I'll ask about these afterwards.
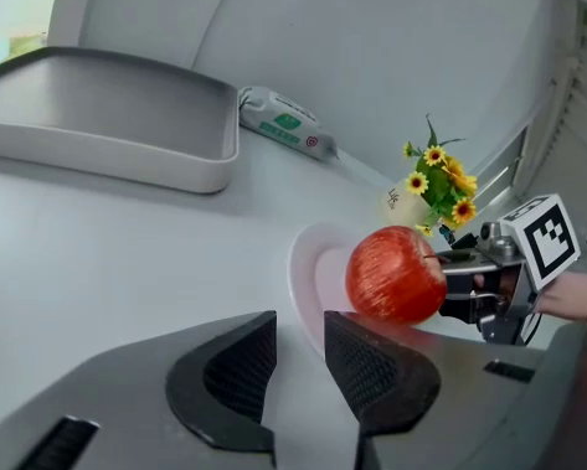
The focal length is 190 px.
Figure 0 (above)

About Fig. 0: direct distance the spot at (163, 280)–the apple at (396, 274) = 14.4 centimetres
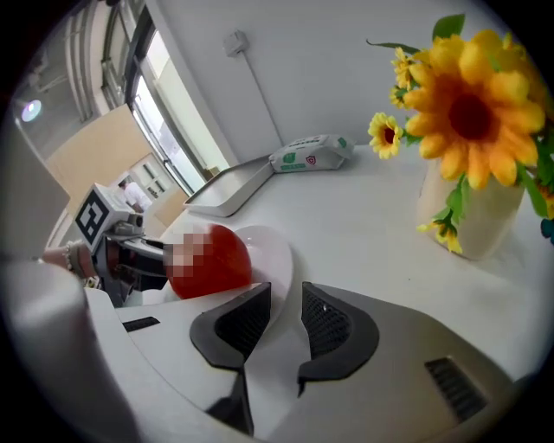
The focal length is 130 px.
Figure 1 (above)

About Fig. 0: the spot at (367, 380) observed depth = 6.9 centimetres
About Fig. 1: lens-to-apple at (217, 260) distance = 8.7 centimetres
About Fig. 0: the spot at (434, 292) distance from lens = 11.2 centimetres
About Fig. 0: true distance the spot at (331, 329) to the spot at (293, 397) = 4.6 centimetres
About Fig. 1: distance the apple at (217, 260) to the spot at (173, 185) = 161.8 centimetres
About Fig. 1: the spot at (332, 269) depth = 11.2 centimetres
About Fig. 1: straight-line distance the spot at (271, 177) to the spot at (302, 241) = 22.8 centimetres
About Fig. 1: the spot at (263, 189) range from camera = 29.4 centimetres
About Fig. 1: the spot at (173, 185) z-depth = 116.4 centimetres
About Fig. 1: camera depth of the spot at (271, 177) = 32.8 centimetres
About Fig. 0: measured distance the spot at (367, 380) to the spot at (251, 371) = 5.8 centimetres
